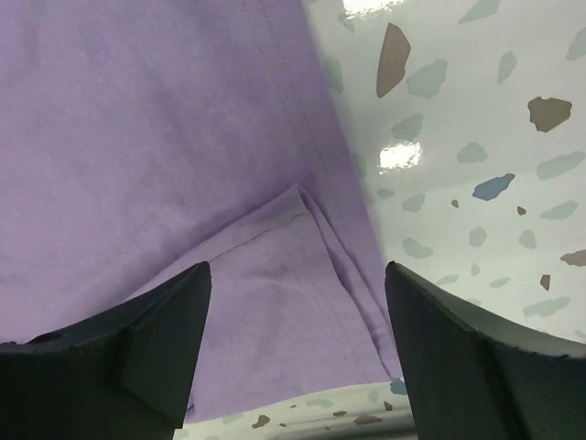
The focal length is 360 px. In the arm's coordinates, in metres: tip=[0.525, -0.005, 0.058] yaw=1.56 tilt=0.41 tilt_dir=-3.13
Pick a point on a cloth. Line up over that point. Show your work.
Cloth: at (159, 118)
Going straight down, the gripper lands at: (298, 226)
Error right in the image: about -0.061 m
Error up in the image: about 0.054 m
Image right, in the arm's axes = (cos(yaw), sin(yaw)) = (cos(1.56), sin(1.56)) = (0.011, 1.000)
Image up, in the arm's axes = (-sin(yaw), cos(yaw)) = (-1.000, 0.011)
Move = error right * image right + error up * image up = -0.061 * (0.011, 1.000) + 0.054 * (-1.000, 0.011) = (-0.055, -0.060) m
Target = tip + move = (0.525, -0.005) + (-0.055, -0.060) = (0.470, -0.065) m
Length of the move = sqrt((-0.055)^2 + (-0.060)^2) = 0.081 m
Lined up before the move (within 0.02 m)? 0.081 >= 0.02, so no
